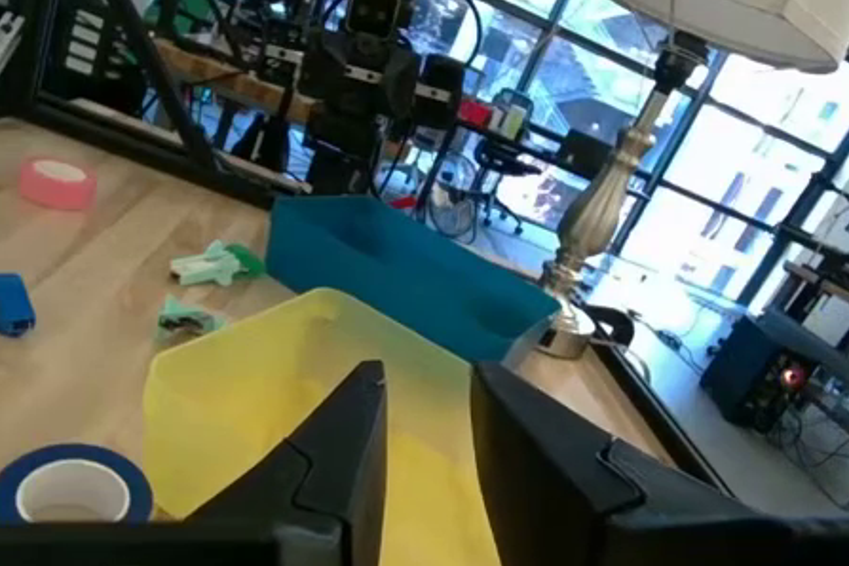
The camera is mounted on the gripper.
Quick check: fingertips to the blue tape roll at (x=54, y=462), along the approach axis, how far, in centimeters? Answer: 12.3 cm.
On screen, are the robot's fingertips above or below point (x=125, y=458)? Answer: In the photo, the robot's fingertips are above point (x=125, y=458).
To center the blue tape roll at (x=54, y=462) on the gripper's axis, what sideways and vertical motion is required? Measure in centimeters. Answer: Move the gripper 15.1 cm left and 10.5 cm down.
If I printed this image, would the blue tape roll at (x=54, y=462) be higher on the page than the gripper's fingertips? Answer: No.
